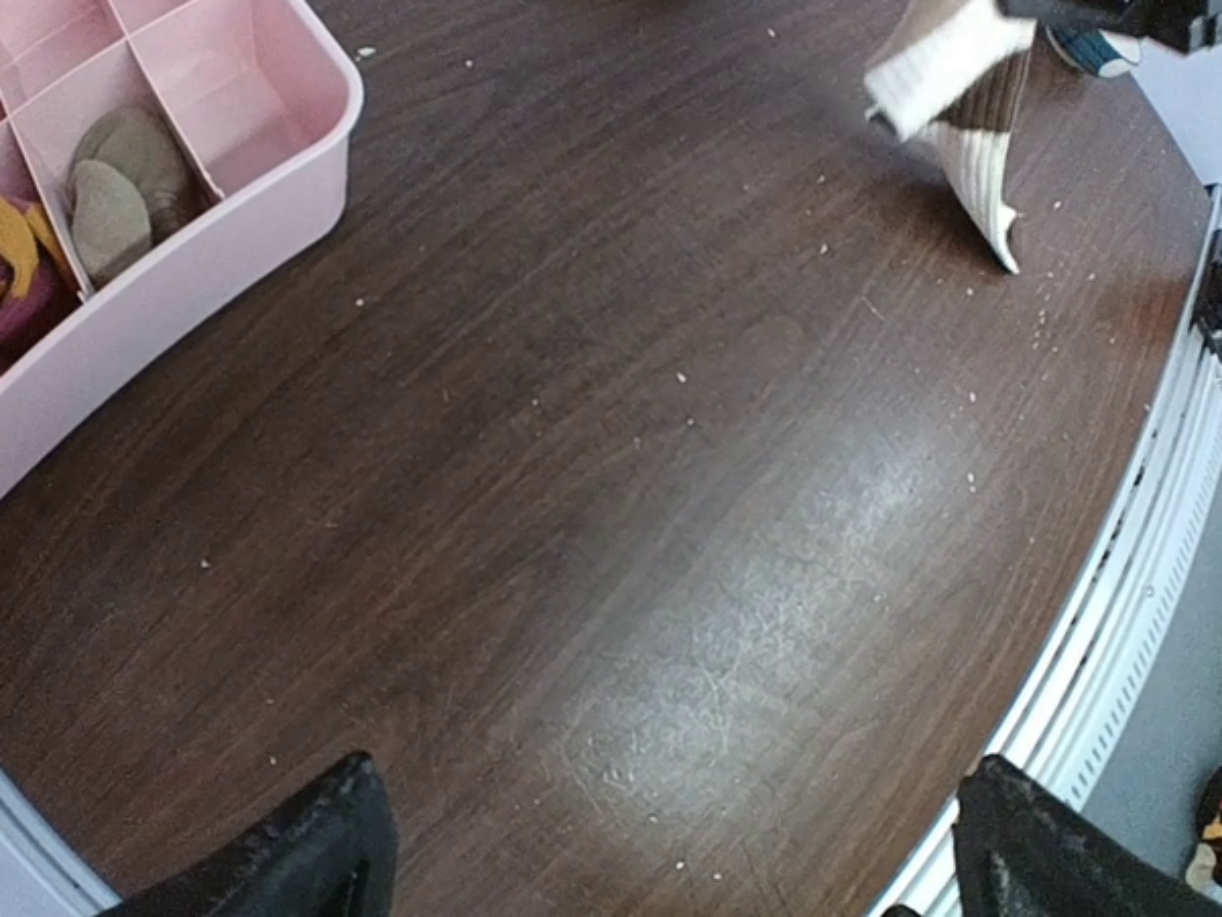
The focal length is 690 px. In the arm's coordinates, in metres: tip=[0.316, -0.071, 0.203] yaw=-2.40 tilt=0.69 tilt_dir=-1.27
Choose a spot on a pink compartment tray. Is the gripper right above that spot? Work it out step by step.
Pink compartment tray: pixel (192, 31)
Where the gripper would land: (518, 654)
Error right in the picture ≈ -0.172 m
Error up in the picture ≈ 0.244 m
Picture right, in the arm's axes = (cos(yaw), sin(yaw)) = (cos(-2.40), sin(-2.40)) = (-0.737, -0.675)
Picture up, in the arm's axes = (-sin(yaw), cos(yaw)) = (0.675, -0.737)
Move = error right × picture right + error up × picture up = -0.172 × (-0.737, -0.675) + 0.244 × (0.675, -0.737) = (0.291, -0.064) m
New position = tip + move = (0.316, -0.071) + (0.291, -0.064) = (0.607, -0.135) m
Distance to move = √(0.291² + (-0.064)²) = 0.298 m
Lined up (within 0.02 m)? 0.298 ≥ 0.02, so no
